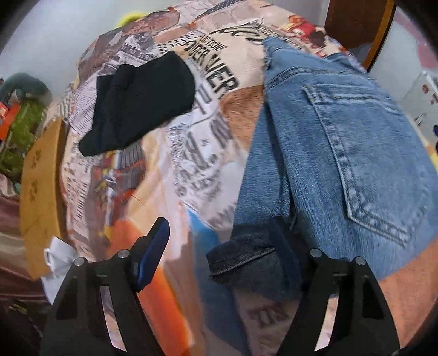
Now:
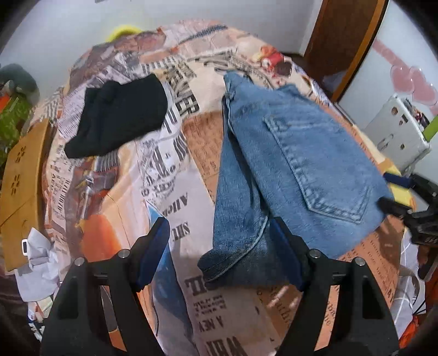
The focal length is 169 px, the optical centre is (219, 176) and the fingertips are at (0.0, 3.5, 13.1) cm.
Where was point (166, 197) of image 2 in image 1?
[211, 198]
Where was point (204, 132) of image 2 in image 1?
[249, 110]
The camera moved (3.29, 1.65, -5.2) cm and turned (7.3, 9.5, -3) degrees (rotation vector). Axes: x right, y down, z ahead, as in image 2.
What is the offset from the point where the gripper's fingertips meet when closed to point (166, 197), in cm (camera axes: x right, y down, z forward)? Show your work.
Match in image 1: (211, 198)
Lens distortion: small
Without the rotation = (211, 198) rotated by (-7.3, -9.5, 3) degrees = (180, 220)
Shift in y = 220 - 197 = 23 px
Pixels from centre = 220 - 176 = 44 px
Depth = (focal length * move down - pixels from centre * move ahead) / shift = (169 * 1.65 - 44 * (-5.2)) / 23 = (278.85 - (-228.8)) / 23 = 507.65 / 23 = 22.1 cm
Right of the camera ≈ -7.3 cm
Down from the camera ≈ 2.9 cm
From the fingertips = (right, down, depth) - fingertips = (-7.3, 2.9, 22.1) - (0.0, 3.5, 13.1) = (-7.3, -0.6, 9.0) cm
Is that point where the fingertips would close? no
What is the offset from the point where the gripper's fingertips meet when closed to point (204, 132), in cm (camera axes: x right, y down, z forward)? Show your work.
Match in image 1: (249, 110)
Lens distortion: too large to triangulate
Depth by eye ≈ 28.0 cm
Right of the camera ≈ -2.5 cm
Down from the camera ≈ -7.6 cm
From the fingertips = (right, down, depth) - fingertips = (-2.5, -7.6, 28.0) - (0.0, 3.5, 13.1) = (-2.5, -11.1, 14.9) cm
Is that point where the fingertips would close? no
